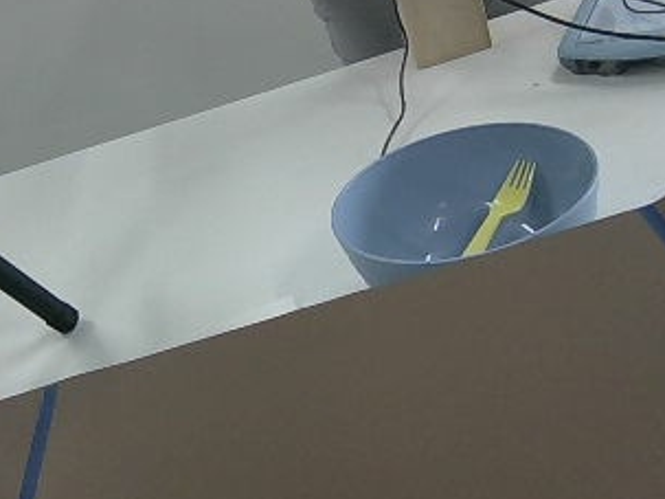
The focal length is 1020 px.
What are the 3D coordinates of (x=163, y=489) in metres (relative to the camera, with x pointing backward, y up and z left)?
(-0.549, -0.128, 0.091)

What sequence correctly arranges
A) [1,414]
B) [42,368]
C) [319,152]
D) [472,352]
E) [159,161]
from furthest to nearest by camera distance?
1. [159,161]
2. [319,152]
3. [42,368]
4. [1,414]
5. [472,352]

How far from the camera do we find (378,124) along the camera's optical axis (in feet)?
3.647

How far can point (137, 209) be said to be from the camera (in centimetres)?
110.0

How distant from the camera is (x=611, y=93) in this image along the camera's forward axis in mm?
1013

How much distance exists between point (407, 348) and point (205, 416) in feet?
0.404

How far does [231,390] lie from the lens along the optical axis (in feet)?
1.986

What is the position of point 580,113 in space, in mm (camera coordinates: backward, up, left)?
(-994, 132, -240)

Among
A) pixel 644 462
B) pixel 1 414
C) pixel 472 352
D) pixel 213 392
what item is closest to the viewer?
pixel 644 462

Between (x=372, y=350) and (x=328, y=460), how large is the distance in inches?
3.46

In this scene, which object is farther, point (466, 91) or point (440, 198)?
point (466, 91)

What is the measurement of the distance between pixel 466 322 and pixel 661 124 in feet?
1.406

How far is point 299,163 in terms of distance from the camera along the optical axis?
1083 mm

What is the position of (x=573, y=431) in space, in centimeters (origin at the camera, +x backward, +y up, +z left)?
(-50.2, -8.8, -11.7)

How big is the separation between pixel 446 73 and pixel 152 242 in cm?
39.8

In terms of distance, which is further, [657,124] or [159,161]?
[159,161]

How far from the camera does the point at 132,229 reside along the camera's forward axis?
106.1 centimetres

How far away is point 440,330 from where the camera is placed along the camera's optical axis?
0.598 m

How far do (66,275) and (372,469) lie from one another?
1.903 feet

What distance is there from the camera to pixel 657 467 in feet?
1.539

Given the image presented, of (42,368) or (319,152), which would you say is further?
(319,152)

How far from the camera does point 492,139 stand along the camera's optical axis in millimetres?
818

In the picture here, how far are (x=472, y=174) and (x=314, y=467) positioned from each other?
0.358 metres
